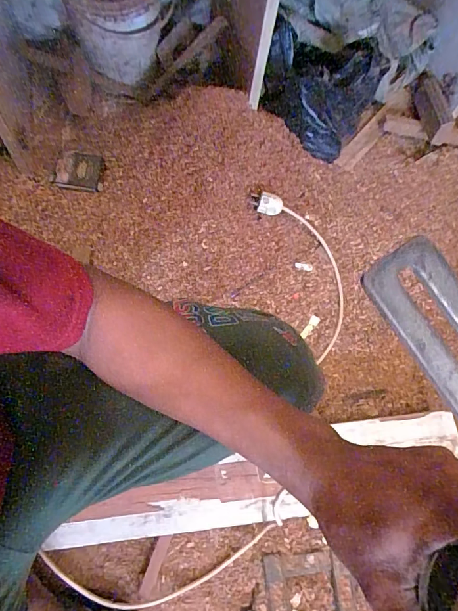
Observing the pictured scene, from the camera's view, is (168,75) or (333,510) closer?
(333,510)

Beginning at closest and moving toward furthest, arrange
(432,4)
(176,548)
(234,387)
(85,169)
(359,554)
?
(359,554) < (234,387) < (176,548) < (85,169) < (432,4)

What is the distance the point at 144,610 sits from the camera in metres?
0.594

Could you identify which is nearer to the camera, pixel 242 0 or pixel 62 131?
pixel 242 0

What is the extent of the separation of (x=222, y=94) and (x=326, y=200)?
291 mm

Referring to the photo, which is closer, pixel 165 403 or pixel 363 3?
pixel 165 403

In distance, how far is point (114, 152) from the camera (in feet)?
2.761

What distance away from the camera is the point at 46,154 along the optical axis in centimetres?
83.9

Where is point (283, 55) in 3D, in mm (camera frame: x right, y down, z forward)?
(93, -433, 757)

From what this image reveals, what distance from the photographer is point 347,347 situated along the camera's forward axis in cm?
75.9

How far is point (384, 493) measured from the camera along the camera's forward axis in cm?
22.0

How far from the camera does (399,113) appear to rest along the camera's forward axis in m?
0.964

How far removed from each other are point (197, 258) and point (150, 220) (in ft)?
0.394

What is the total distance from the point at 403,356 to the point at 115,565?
2.020ft

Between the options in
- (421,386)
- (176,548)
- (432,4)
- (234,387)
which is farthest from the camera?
(432,4)

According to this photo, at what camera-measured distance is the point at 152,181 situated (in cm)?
78.8

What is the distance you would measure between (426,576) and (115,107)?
3.233ft

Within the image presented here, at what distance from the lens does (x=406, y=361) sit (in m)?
0.773

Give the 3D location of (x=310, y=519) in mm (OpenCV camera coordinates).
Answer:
(131, 347, 651)

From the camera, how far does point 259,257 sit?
2.583 ft

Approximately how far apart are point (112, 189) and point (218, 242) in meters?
0.240

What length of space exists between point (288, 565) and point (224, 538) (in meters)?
0.107

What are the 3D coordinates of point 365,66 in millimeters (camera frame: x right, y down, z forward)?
(230, -404, 748)
